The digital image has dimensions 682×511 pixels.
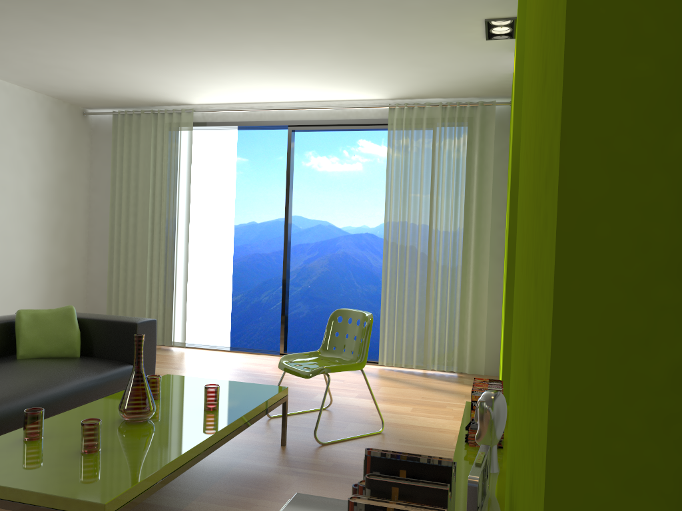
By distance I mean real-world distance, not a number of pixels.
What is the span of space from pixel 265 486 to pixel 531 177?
2.50 meters

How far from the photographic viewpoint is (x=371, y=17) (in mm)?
3709

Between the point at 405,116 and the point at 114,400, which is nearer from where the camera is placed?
the point at 114,400

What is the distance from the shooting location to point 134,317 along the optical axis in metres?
4.20

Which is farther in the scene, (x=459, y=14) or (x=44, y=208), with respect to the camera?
(x=44, y=208)

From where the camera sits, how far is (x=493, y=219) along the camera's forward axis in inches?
223

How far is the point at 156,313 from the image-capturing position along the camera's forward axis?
6487mm

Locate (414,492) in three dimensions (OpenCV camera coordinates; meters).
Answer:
(0.12, 0.40, 0.99)

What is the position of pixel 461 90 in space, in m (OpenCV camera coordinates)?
(1.09, -1.49, 5.32)

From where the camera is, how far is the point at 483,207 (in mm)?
5552

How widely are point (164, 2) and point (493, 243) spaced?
356 cm

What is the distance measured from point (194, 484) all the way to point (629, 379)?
2847mm

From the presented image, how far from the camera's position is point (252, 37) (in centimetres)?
416

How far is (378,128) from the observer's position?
5968mm

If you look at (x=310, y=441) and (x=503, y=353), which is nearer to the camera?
(x=503, y=353)

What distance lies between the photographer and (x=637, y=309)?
1.33 ft

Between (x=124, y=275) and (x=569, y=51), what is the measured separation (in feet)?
22.0

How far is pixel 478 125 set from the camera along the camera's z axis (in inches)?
218

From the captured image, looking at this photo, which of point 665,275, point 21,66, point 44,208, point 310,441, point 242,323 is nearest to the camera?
point 665,275

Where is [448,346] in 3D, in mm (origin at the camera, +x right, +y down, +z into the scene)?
(1025, 872, 5626)

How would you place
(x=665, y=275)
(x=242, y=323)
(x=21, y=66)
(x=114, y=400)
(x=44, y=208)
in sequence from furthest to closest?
1. (x=242, y=323)
2. (x=44, y=208)
3. (x=21, y=66)
4. (x=114, y=400)
5. (x=665, y=275)

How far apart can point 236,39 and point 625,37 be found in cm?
416

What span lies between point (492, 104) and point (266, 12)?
8.58 feet
